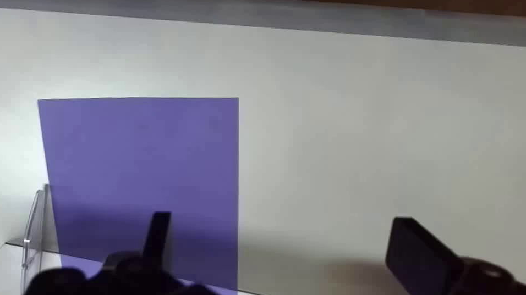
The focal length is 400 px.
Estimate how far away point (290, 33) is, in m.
0.490
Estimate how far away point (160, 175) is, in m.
0.550
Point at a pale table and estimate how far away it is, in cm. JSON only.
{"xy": [403, 121], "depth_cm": 52.8}
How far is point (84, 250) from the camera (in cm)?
58.5
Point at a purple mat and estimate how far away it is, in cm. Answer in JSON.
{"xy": [143, 149], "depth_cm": 53.7}
